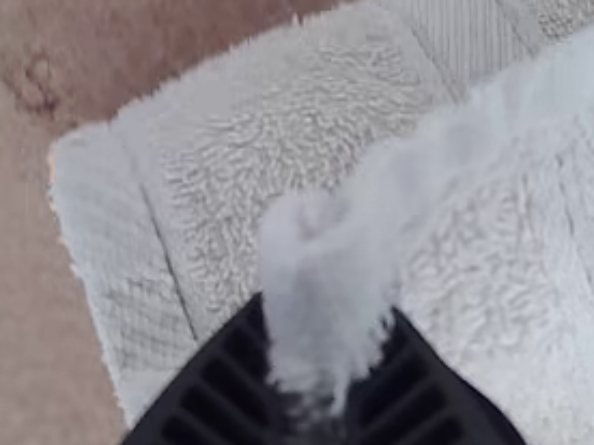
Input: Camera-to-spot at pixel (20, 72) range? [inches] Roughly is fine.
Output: About 9 inches.
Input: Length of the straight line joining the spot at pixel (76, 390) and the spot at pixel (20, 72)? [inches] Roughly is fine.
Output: About 3 inches.
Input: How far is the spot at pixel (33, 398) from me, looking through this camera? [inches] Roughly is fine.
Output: About 9 inches.
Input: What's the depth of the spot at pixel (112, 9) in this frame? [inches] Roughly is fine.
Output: About 9 inches.
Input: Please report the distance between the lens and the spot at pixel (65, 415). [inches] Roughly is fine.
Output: About 9 inches.
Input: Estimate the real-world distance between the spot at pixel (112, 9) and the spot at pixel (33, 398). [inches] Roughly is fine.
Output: About 3 inches.
